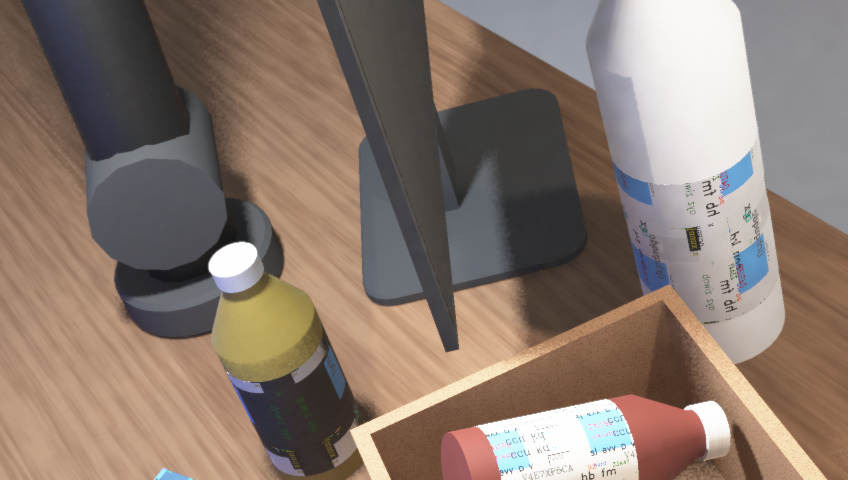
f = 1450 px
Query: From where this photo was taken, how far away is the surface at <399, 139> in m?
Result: 0.783m
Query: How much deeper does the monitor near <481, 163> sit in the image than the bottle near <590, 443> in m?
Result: 0.414m
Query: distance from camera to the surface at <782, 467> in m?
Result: 0.732m
